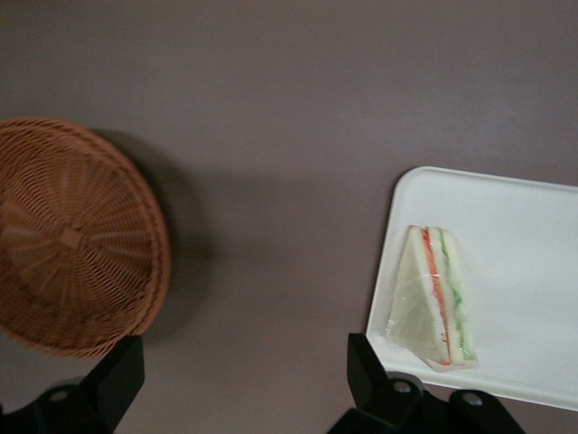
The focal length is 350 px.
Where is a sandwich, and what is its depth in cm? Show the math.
Position in the image: (428, 318)
Endpoints: (411, 226), (434, 361)
Span in the image = sqrt((434 - 411)**2 + (361 - 226)**2) = 137 px
True span ~ 15.2 cm
Depth = focal length * true span / span in the image = 350 * 15.2 / 137 = 38.8 cm
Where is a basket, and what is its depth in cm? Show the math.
Position in the image: (85, 252)
Endpoints: (85, 128), (85, 357)
Span in the image = 357 - 128 = 229 px
True span ~ 27.7 cm
Depth = focal length * true span / span in the image = 350 * 27.7 / 229 = 42.3 cm
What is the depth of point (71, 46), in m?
0.409
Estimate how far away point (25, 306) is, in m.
0.461
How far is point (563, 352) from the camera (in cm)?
42.4
